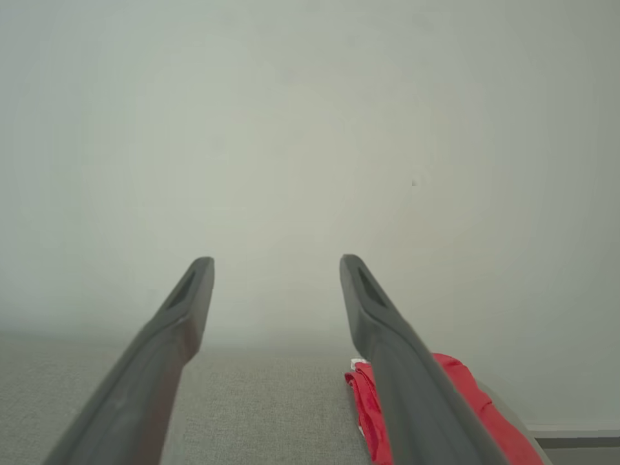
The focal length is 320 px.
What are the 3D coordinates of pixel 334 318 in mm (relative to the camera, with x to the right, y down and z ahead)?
(41, 138, 504)

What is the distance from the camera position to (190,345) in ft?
0.279

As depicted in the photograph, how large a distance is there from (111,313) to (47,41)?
39.4cm

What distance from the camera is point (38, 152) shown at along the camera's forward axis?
0.418 m

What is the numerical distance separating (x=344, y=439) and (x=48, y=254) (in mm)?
505

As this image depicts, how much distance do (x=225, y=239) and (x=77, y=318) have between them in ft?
0.988

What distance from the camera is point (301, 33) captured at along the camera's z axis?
391 millimetres

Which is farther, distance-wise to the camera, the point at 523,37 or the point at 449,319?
the point at 449,319

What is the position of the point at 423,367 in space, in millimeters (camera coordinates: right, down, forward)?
(25, 29, 68)

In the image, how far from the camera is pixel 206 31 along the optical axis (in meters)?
0.386

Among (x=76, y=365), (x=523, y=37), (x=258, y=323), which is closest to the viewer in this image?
(x=76, y=365)

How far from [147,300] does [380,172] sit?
0.409 m

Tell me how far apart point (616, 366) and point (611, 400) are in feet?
0.264

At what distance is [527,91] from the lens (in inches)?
16.36

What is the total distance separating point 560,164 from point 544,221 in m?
0.079

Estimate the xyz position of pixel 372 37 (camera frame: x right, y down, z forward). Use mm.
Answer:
(74, -232, 394)

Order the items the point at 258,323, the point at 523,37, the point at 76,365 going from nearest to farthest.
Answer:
the point at 76,365
the point at 523,37
the point at 258,323

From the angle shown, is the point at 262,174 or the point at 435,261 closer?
the point at 262,174

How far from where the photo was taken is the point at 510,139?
432 millimetres

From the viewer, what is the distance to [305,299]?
1.618ft

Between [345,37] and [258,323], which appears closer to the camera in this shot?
[345,37]

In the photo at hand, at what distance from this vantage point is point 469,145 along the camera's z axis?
43.3 centimetres

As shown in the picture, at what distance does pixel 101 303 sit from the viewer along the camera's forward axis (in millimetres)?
488
